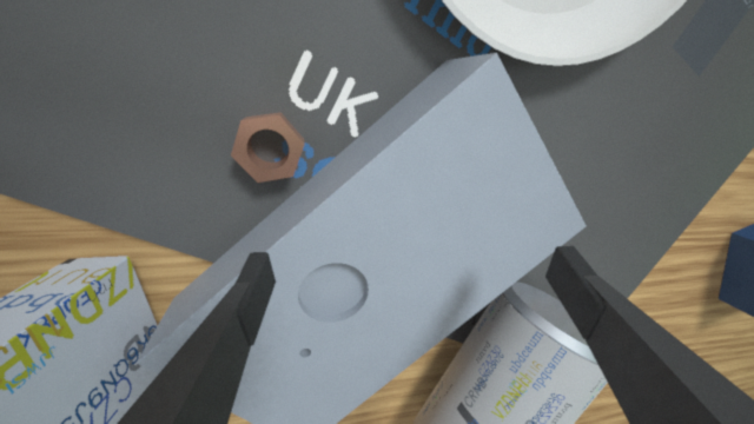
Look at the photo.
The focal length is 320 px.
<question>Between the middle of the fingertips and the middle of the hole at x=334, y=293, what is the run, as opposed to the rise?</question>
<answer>around 3.4 cm</answer>
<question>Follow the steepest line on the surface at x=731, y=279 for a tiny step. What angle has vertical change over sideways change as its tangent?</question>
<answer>around 90°</answer>
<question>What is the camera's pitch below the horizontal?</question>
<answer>around 65°</answer>
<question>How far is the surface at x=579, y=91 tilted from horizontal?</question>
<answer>around 0°</answer>
